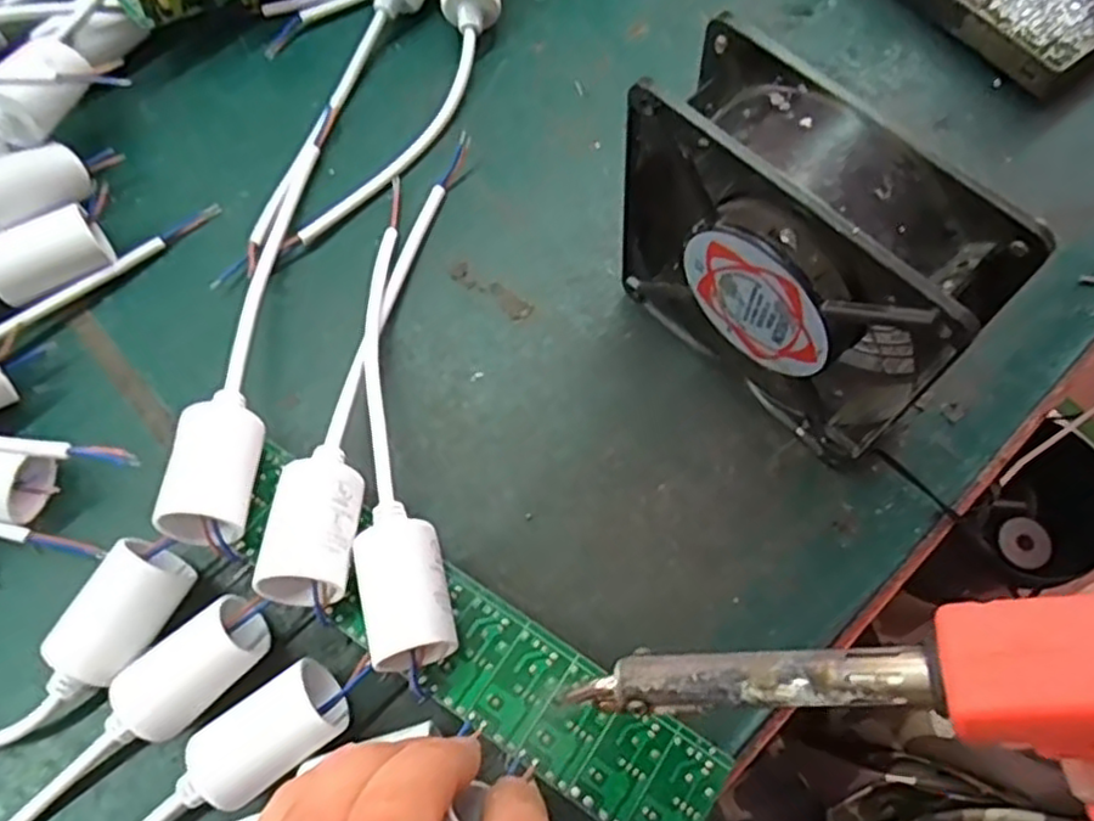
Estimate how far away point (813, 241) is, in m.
0.25
